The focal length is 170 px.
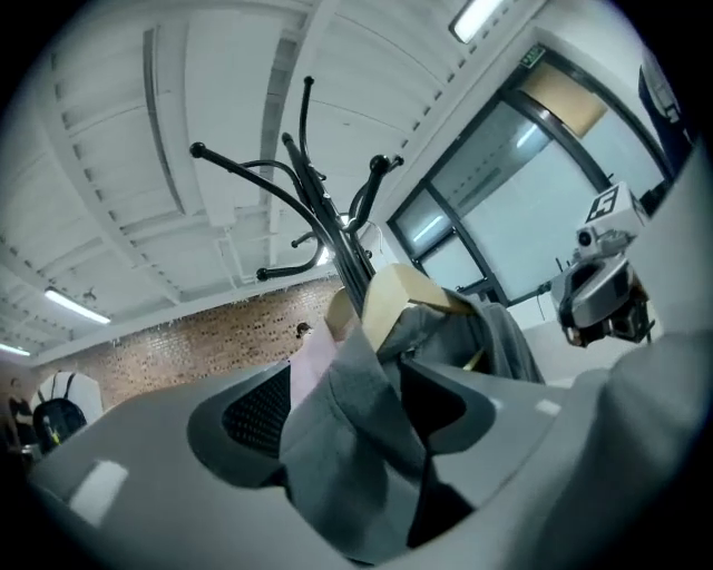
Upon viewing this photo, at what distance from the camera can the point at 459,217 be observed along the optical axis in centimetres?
194.0

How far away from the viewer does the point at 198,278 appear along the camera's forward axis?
222.0 centimetres

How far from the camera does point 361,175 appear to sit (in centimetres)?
202.9

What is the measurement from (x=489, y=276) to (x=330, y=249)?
2.31 m

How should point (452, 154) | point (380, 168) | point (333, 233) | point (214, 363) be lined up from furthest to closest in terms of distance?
point (214, 363), point (452, 154), point (333, 233), point (380, 168)

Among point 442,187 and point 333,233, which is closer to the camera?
point 333,233

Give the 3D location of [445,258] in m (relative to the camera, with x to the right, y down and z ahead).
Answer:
(1.365, -0.346, 2.267)

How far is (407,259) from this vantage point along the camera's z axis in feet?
8.84

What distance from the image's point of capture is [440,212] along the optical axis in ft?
7.02

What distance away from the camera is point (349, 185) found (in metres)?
2.12

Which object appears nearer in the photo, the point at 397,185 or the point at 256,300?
the point at 397,185

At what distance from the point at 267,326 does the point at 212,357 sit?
3.488ft

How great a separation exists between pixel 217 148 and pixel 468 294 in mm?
2967

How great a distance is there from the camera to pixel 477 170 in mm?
1545

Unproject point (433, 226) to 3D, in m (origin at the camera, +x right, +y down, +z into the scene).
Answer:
(1.225, -0.834, 2.296)

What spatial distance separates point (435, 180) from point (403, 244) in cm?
112.7

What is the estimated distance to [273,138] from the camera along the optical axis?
1.14 meters
